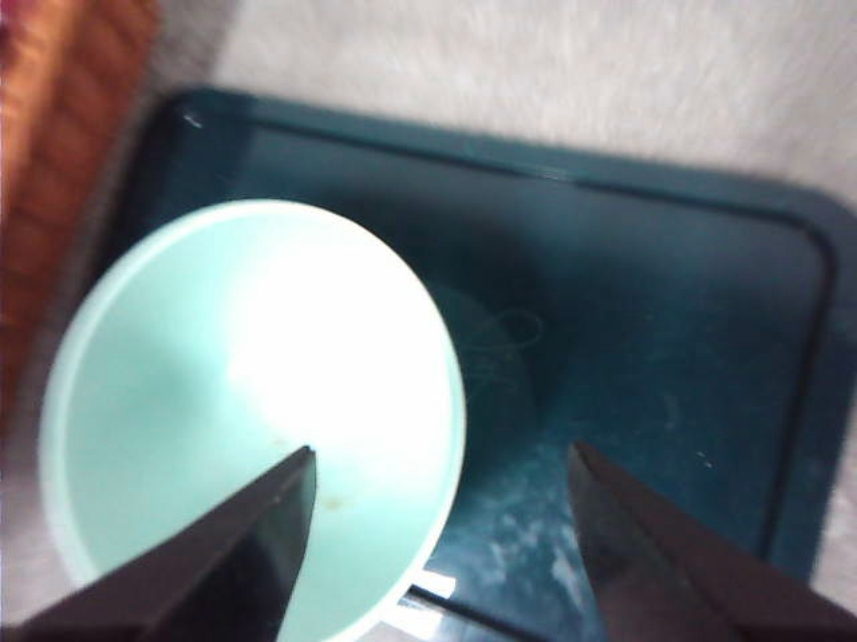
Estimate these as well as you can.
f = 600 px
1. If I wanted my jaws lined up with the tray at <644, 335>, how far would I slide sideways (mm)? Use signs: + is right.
63
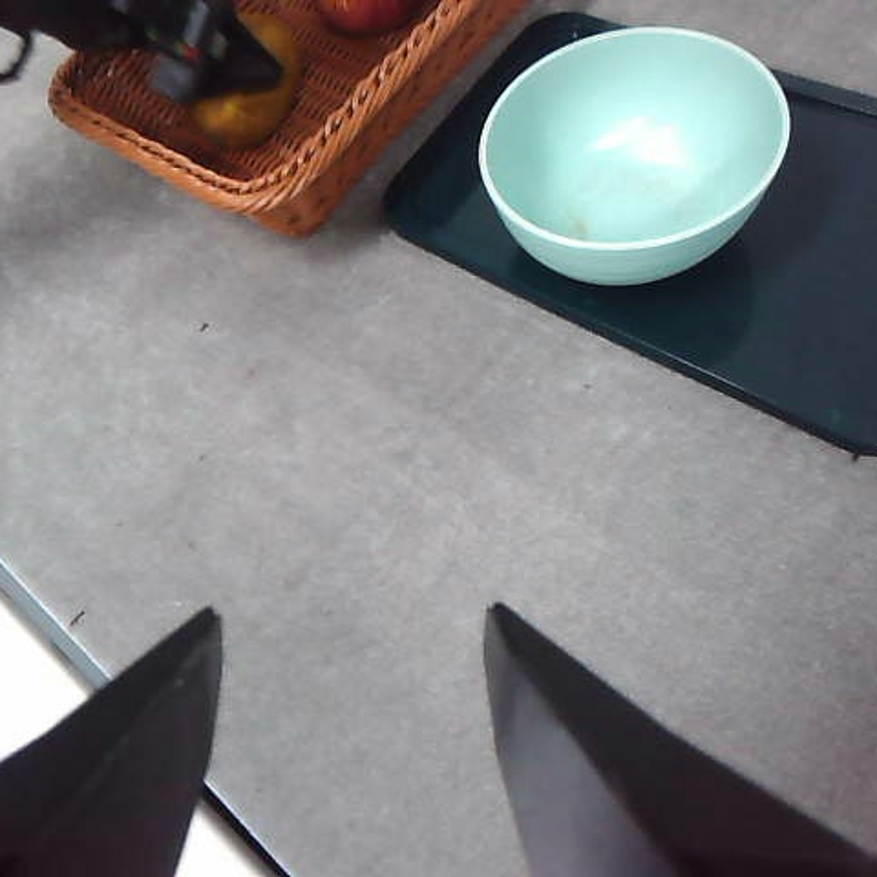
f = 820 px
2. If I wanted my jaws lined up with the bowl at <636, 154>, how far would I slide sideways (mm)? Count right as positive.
137
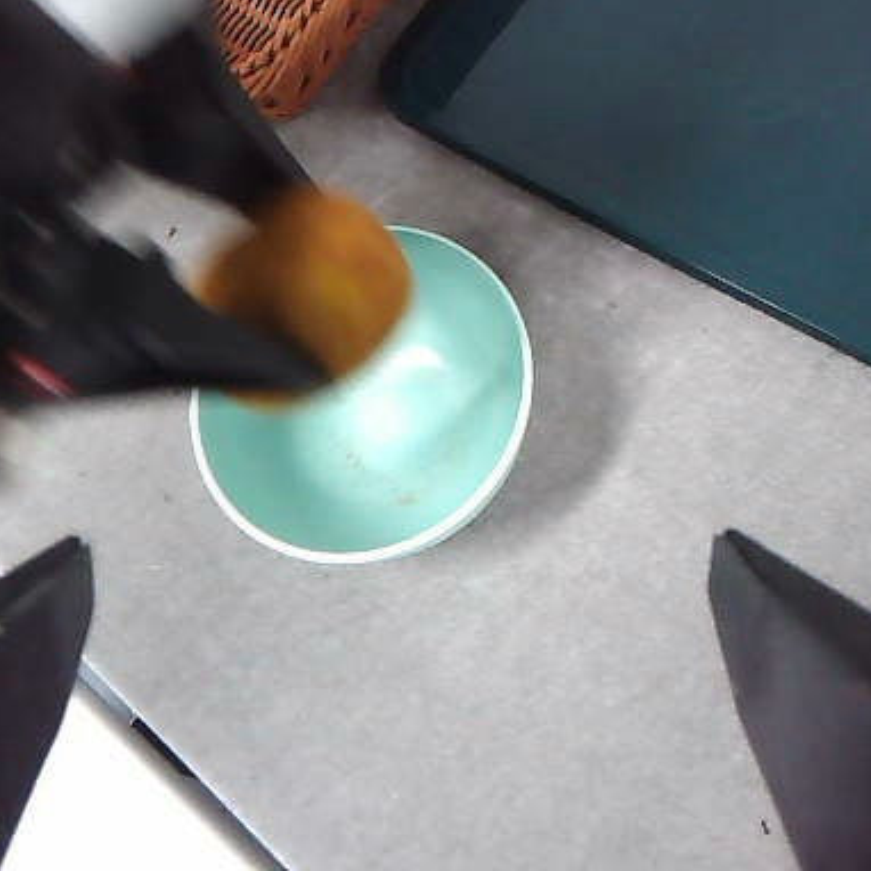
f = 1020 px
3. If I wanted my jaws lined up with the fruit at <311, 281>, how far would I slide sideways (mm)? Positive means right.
-24
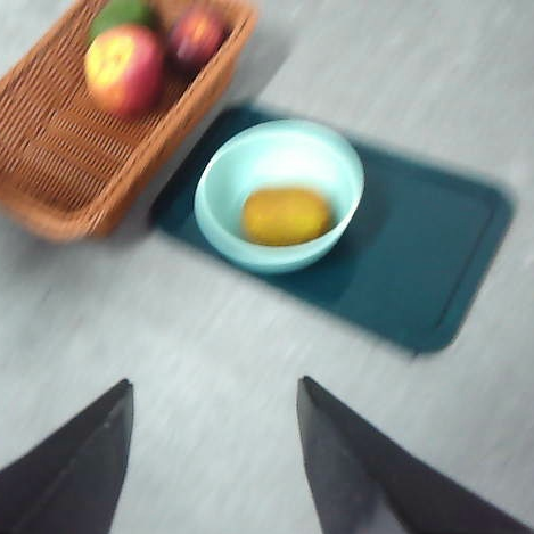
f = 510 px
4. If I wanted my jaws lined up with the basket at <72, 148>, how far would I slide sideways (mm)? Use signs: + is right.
-140
